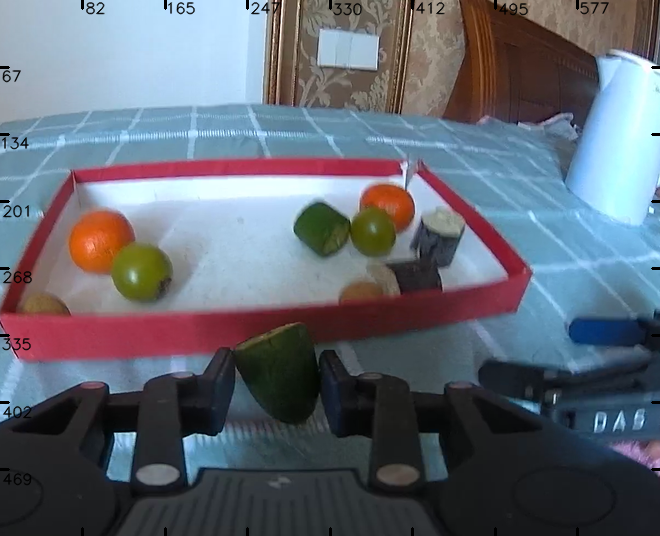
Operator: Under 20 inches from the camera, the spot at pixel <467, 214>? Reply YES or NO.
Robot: YES
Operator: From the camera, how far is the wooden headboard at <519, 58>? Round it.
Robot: approx. 45 inches
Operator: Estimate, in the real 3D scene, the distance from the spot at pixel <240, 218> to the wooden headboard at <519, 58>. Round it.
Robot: approx. 51 inches
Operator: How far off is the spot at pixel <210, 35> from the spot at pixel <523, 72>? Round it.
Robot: approx. 41 inches
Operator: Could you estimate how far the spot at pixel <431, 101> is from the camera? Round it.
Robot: approx. 46 inches
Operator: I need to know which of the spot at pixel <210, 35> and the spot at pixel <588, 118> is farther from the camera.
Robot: the spot at pixel <210, 35>
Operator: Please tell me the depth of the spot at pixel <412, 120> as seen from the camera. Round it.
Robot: approx. 27 inches
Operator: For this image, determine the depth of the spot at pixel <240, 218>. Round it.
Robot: approx. 12 inches
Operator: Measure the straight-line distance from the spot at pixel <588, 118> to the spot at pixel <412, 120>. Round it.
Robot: approx. 13 inches
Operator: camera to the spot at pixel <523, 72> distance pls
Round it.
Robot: approx. 47 inches
